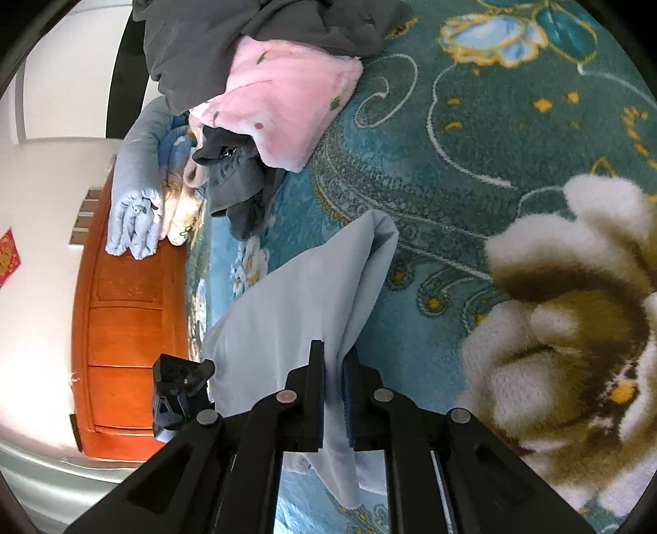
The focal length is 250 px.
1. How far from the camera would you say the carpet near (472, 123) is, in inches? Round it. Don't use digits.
Four inches
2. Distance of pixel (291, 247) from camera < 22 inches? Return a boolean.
True
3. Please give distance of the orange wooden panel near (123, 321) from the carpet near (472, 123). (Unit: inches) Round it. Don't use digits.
Forty-eight inches
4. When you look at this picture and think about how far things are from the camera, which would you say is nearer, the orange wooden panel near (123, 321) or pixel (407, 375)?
Pixel (407, 375)
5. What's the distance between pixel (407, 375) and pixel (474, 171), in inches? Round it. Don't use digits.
Four inches
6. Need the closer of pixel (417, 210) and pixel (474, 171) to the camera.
Pixel (474, 171)
